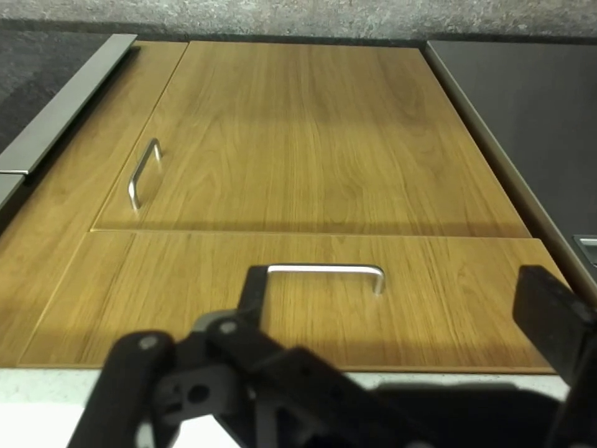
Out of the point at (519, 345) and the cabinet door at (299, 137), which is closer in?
The point at (519, 345)

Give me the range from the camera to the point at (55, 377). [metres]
0.312 metres

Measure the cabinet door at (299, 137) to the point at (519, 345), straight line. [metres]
0.374 metres

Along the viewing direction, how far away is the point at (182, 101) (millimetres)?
677 millimetres

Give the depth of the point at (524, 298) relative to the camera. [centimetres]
15.3 centimetres

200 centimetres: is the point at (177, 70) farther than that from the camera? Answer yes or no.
No

